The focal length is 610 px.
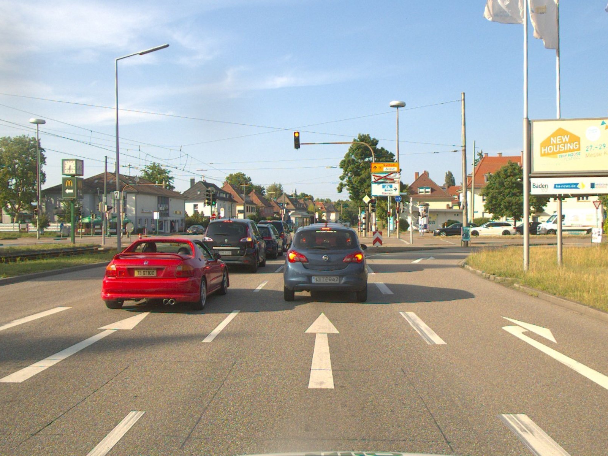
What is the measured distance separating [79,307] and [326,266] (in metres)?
4.57

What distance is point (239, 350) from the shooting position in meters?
7.53

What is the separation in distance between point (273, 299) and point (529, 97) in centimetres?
1046

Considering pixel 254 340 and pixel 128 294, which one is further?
pixel 128 294

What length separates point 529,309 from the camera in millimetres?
11501

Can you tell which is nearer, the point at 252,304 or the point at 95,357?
the point at 95,357

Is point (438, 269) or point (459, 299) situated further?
point (438, 269)

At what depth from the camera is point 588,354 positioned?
7322 millimetres

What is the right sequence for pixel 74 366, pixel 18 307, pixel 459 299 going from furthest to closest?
pixel 459 299 → pixel 18 307 → pixel 74 366

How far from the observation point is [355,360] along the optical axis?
6.97 metres

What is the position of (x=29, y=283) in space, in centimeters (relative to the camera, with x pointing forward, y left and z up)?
(1541, 681, -131)

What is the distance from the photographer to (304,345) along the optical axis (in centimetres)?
771

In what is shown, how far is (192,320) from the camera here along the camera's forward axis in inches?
386

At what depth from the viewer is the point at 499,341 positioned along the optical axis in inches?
319

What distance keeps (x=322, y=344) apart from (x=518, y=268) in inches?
478

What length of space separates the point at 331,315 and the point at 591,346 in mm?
4086

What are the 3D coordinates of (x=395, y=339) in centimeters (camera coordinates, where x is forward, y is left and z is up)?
(821, -123, -142)

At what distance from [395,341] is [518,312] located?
389cm

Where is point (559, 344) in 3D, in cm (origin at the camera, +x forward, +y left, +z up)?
(797, -335, -146)

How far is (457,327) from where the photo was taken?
30.4 feet

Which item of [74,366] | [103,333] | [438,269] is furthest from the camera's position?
[438,269]

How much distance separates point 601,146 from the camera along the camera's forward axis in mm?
17523

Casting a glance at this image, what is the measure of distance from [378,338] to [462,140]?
34755 millimetres
